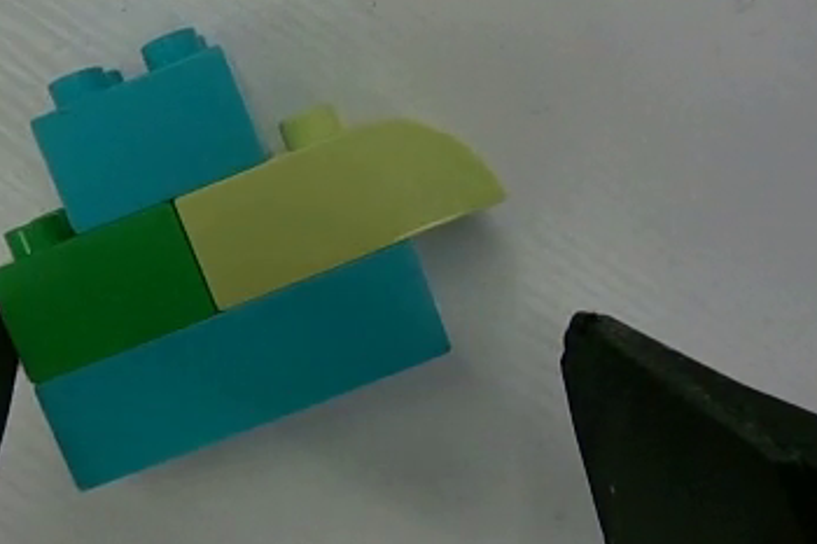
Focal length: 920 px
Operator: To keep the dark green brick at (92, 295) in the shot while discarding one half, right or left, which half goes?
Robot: right
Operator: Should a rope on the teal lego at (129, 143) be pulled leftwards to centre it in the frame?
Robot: no
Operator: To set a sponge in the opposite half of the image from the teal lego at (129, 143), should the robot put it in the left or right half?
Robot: right
